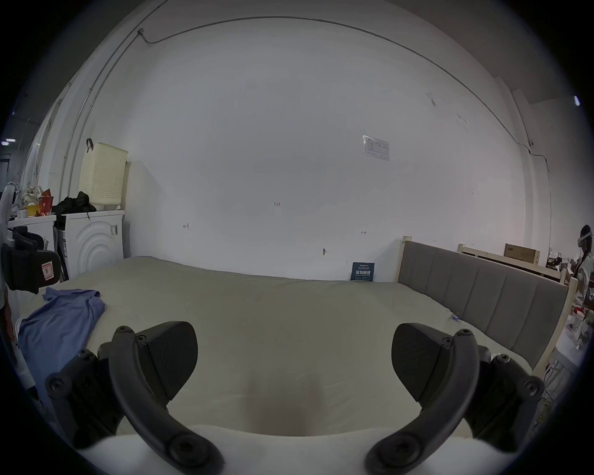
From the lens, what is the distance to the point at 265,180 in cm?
108.8

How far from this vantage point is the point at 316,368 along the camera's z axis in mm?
378

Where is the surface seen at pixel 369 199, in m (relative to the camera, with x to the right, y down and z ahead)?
(0.512, -0.270, 1.154)

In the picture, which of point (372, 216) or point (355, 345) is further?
point (372, 216)

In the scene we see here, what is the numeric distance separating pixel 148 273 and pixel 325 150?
1.369 metres

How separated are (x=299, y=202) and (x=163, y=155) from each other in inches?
44.43

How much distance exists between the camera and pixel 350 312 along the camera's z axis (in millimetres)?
693

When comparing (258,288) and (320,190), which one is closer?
(258,288)

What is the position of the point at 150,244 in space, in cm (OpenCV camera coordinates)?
(-115.4, 5.2, 106.7)

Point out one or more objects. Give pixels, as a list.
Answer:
- grey headboard [482,289]

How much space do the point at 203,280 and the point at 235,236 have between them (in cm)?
35.9

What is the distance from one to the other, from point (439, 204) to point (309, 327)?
1500 millimetres

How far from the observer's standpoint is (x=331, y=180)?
1.120 m

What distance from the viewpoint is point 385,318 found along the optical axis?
2.067 feet

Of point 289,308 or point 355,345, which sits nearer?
point 355,345

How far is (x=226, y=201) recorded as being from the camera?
108.5cm

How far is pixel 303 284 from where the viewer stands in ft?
3.342

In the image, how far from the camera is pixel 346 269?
1.196 m
